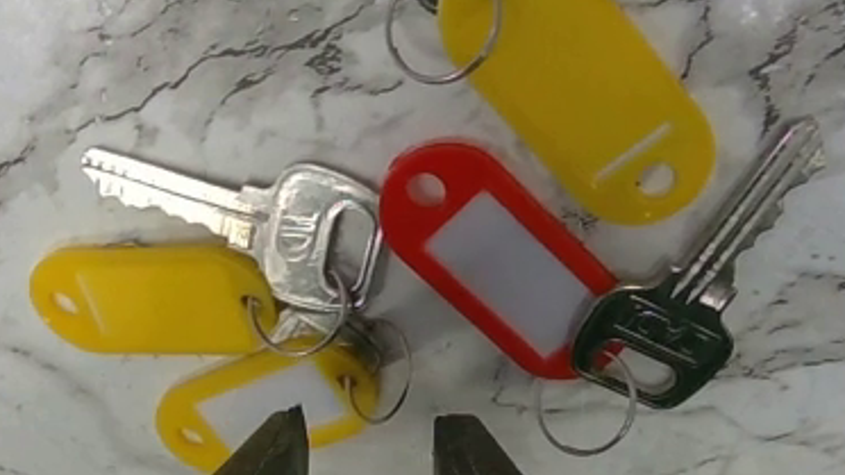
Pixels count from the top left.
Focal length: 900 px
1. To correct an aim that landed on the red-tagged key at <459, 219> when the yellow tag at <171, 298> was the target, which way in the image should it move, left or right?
left
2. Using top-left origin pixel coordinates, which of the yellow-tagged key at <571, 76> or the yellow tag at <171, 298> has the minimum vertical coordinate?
the yellow-tagged key
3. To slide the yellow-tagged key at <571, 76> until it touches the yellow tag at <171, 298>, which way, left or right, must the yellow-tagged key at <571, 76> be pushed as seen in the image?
left
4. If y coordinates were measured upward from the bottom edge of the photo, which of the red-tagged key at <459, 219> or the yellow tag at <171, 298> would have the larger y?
the red-tagged key
